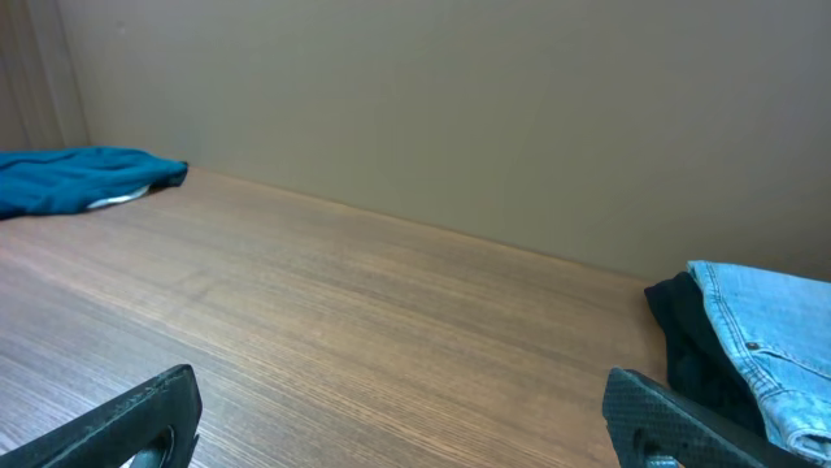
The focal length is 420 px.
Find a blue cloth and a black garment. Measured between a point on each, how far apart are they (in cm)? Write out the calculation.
Blue cloth: pixel (53, 181), depth ≈ 60.8 cm
Black garment: pixel (703, 376), depth ≈ 36.4 cm
Gap in the image plane ≈ 80.1 cm
Depth gap = 60.8 - 36.4 = 24.4 cm
Distance = √(gap in the image plane² + depth gap²) = √(80.1² + 24.4²) = 83.7 cm
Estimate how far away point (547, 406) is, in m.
0.35
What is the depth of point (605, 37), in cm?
48.4
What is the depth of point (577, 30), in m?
0.49
